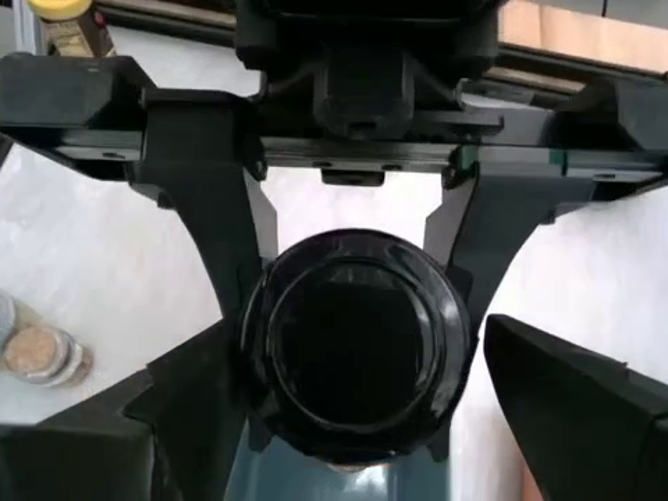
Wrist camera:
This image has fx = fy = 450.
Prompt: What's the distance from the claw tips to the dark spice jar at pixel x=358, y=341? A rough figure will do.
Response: 2 centimeters from the fingertips.

